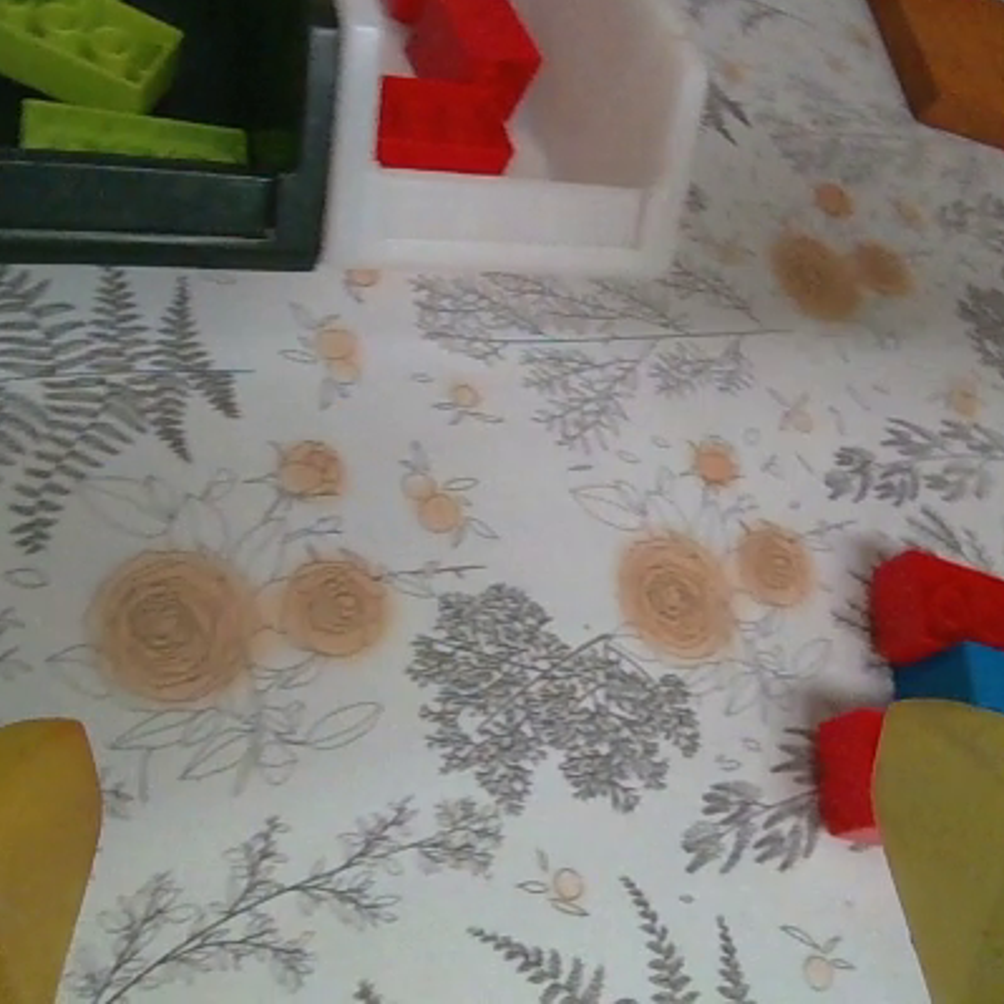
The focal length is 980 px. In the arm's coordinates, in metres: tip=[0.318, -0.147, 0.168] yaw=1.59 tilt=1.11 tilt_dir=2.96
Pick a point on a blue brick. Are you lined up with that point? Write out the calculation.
Blue brick: pixel (975, 675)
Spot straight below the gripper: (226, 945)
Error right in the picture: about 0.200 m
Error up in the picture: about 0.071 m
Picture right, in the arm's axes = (cos(yaw), sin(yaw)) = (cos(1.59), sin(1.59)) = (-0.019, 1.000)
Picture up, in the arm's axes = (-sin(yaw), cos(yaw)) = (-1.000, -0.019)
Move = error right * picture right + error up * picture up = 0.200 * (-0.019, 1.000) + 0.071 * (-1.000, -0.019) = (-0.075, 0.199) m
Target = tip + move = (0.318, -0.147) + (-0.075, 0.199) = (0.243, 0.052) m
Length of the move = sqrt((-0.075)^2 + 0.199^2) = 0.213 m
Lined up (within 0.02 m)? 0.213 >= 0.02, so no
